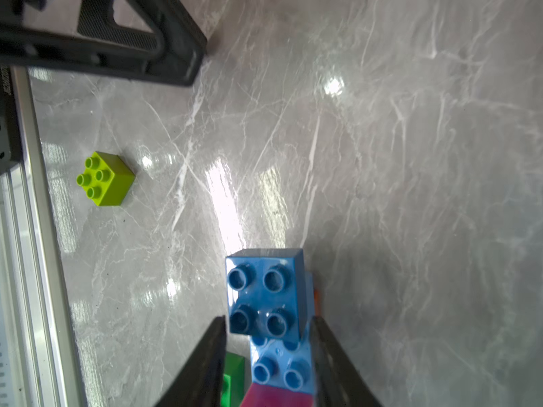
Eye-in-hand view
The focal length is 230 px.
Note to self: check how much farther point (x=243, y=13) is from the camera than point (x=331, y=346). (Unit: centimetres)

approximately 8.6 cm

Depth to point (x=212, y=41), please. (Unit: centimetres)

approximately 17.1 cm

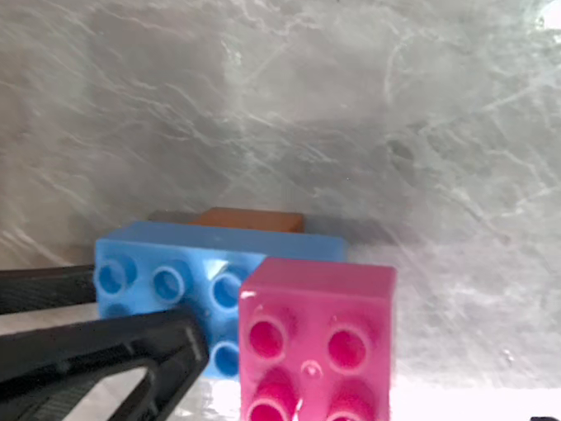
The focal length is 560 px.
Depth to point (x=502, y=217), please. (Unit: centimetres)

approximately 15.5 cm

